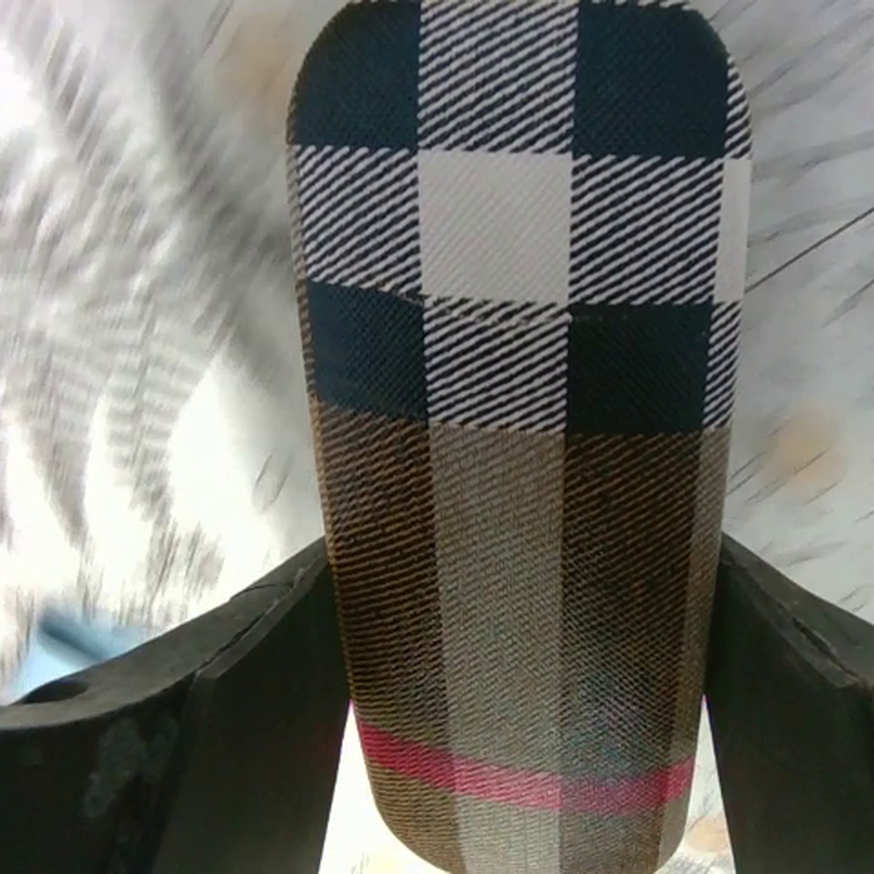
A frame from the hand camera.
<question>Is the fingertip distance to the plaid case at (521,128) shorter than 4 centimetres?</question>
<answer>no</answer>
